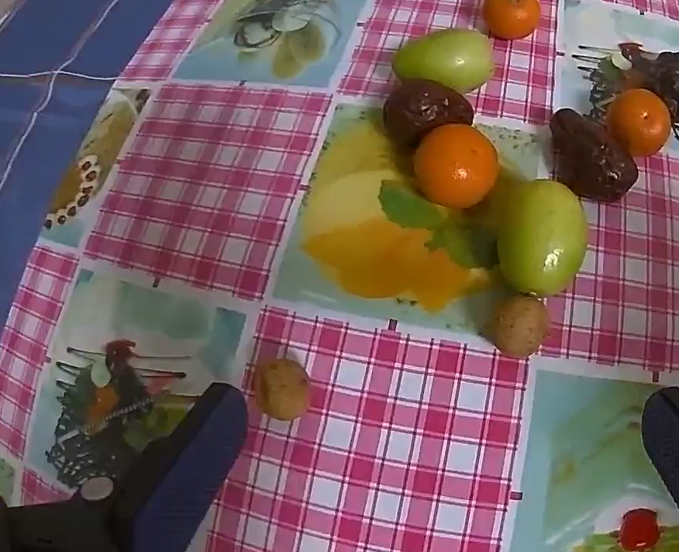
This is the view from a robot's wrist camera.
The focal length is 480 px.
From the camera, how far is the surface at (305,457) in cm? The camera is 19.1 centimeters from the surface at (305,457).
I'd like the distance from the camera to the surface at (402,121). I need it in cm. Roughly 21.3 centimeters.
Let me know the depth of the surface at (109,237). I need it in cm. The camera is 24.9 centimeters from the surface at (109,237).
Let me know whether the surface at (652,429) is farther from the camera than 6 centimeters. Yes
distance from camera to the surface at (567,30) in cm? That's 24.7 centimeters.
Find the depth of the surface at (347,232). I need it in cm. Roughly 22.4 centimeters from the viewpoint.
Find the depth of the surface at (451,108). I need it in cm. Maybe 21.1 centimeters.
